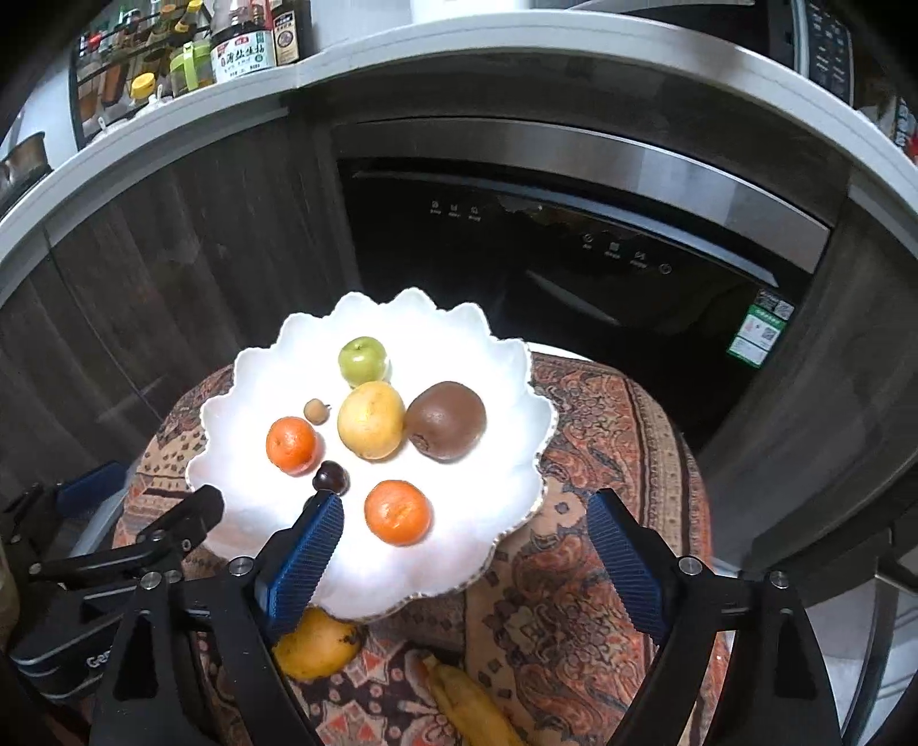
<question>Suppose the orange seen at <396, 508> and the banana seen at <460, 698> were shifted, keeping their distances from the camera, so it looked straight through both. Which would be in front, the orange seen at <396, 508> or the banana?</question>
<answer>the banana</answer>
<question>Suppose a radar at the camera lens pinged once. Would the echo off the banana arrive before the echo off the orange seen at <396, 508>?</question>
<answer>yes</answer>
